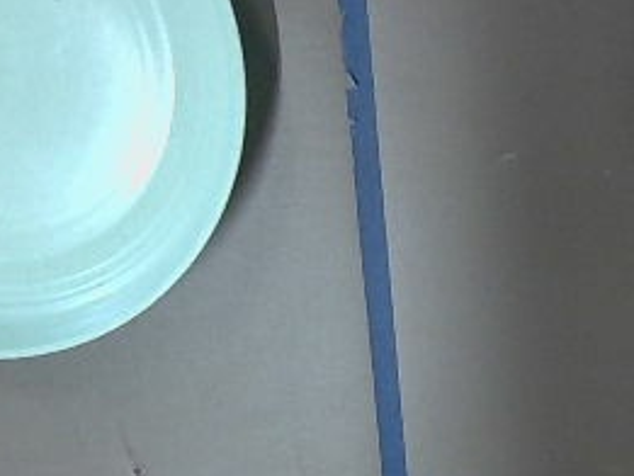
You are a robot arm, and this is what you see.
> depth of the spot at (355,358)
42.6 cm.
> How far does the spot at (343,282) sit from the spot at (508,222)?
6.5 cm.
> Can you tell how far the spot at (508,222) is from the camera?
40.4 cm.
> How far does the spot at (343,282) lie from the point of view of this shot?
42.0 cm.
